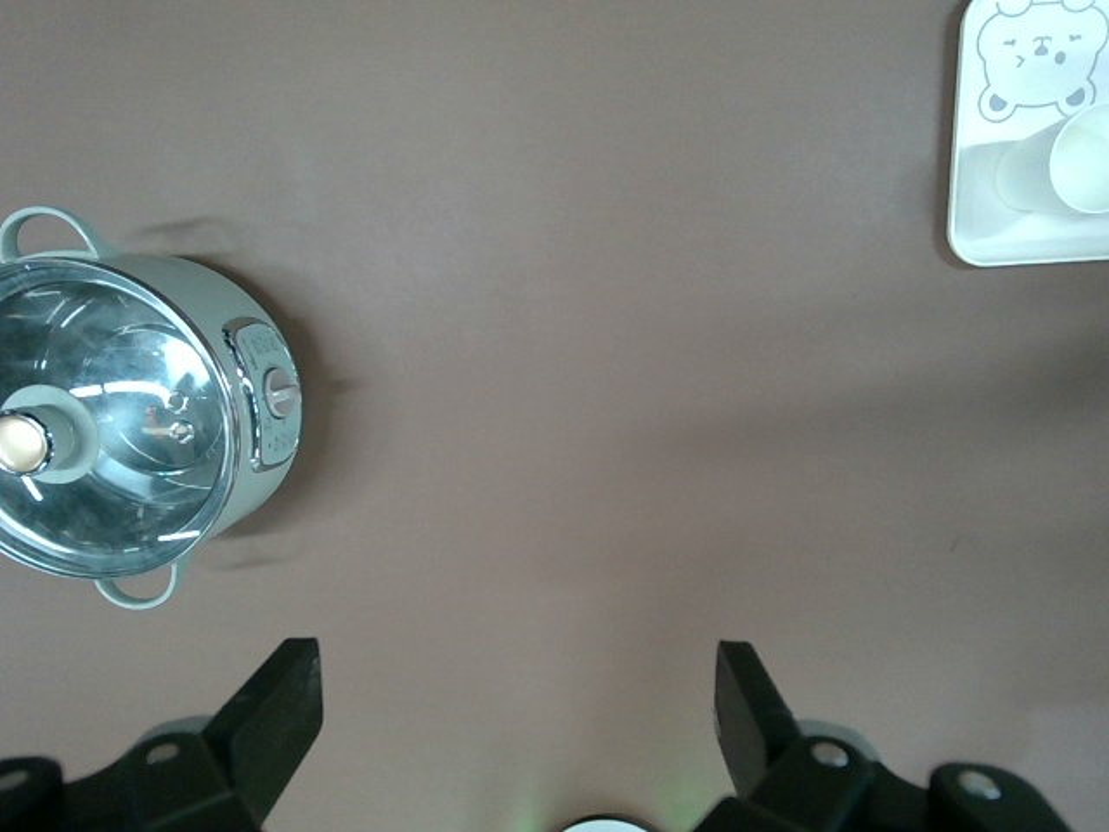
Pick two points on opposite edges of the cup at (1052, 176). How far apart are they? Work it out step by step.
Real size ≈ 6.2 cm
Edge pixels: (1052, 125), (1052, 212)
Size in pixels = 212 - 125 = 87 px
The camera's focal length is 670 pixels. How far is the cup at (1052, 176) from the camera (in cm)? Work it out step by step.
Depth = focal length × real size / size in pixels = 670 × 6.2 / 87 = 47.7 cm
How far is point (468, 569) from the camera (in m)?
0.649
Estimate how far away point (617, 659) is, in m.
0.666
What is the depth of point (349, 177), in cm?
57.6
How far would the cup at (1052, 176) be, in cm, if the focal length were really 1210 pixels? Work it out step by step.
Depth = focal length × real size / size in pixels = 1210 × 6.2 / 87 = 86.2 cm
